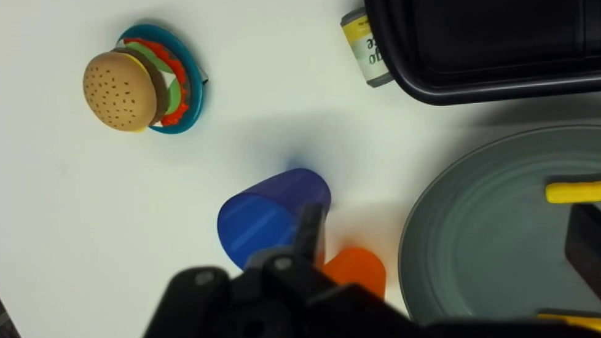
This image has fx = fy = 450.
### Looking at the toy hamburger @ <141, 83>, how wide is it in m? Digits only.
0.088

### What's the distance to the blue cup @ <258, 215> from the camera position in m? Digits only.
0.333

### Work out how far the blue cup @ <258, 215> is from the toy hamburger @ <141, 83>. Report lengths in m. Digits only.
0.139

### Could you estimate how far the toy hamburger @ <141, 83> is from the camera in m? Digits only.
0.350

